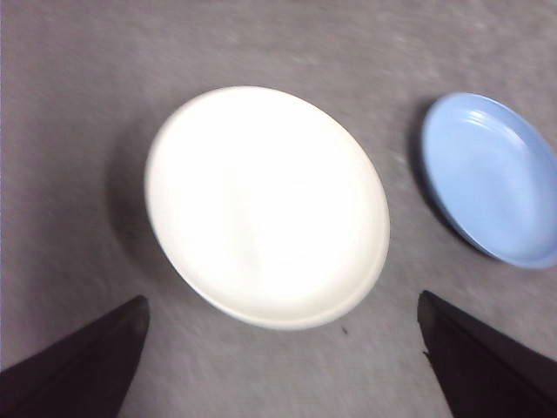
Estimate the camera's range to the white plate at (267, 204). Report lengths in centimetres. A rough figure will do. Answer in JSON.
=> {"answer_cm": 34}
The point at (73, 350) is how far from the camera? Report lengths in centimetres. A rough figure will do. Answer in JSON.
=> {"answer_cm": 9}
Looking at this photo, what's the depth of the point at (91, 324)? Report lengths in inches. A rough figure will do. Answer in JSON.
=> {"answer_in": 4}
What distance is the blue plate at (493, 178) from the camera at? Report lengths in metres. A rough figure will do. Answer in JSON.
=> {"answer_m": 0.45}
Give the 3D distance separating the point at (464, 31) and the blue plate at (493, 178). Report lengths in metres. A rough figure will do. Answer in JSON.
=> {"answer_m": 0.23}
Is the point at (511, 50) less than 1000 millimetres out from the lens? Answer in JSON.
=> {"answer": true}
